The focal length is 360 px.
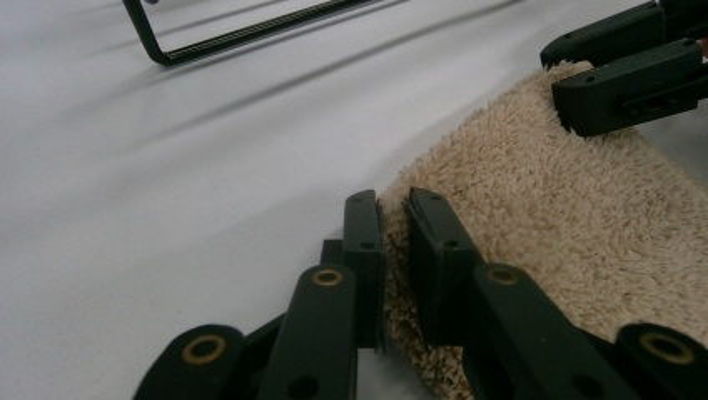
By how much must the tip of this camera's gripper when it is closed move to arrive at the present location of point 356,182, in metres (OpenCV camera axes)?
(-0.009, -0.013, 0.009)

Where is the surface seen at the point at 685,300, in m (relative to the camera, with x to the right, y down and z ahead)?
(0.095, 0.029, 0.103)

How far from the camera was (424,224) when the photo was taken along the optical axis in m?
0.084

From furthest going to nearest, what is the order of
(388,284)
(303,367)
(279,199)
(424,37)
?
(424,37) > (279,199) > (388,284) > (303,367)

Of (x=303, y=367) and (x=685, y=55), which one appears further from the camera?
(x=685, y=55)

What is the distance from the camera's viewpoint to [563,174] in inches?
4.59

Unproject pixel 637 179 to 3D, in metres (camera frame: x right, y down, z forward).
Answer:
(0.099, -0.007, 0.125)

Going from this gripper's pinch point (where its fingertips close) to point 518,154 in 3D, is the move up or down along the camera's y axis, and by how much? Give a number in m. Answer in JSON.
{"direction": "up", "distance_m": 0.022}

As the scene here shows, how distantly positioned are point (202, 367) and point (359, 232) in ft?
0.131

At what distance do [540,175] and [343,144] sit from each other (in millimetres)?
65

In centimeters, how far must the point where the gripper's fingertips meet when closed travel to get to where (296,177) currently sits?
3.3

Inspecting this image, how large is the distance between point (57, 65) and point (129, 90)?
0.023 metres

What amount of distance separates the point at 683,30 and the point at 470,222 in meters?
0.117

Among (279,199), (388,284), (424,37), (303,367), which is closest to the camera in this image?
(303,367)

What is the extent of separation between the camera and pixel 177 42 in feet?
0.422

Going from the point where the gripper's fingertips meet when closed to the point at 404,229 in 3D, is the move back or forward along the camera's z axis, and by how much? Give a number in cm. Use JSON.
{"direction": "back", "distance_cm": 1.9}

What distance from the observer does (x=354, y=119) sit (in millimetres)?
132

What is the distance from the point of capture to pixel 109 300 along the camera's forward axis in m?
0.094

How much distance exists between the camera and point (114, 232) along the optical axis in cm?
10.0

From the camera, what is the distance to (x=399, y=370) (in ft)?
0.287

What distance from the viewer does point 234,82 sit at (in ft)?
0.417

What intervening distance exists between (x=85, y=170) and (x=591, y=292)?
0.487 ft

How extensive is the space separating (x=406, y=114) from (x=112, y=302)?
11.1cm

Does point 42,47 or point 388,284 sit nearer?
point 388,284

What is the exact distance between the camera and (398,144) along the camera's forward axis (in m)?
0.132

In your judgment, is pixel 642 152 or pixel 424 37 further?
pixel 424 37

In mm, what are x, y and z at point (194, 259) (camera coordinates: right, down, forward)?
(-45, 17, 102)
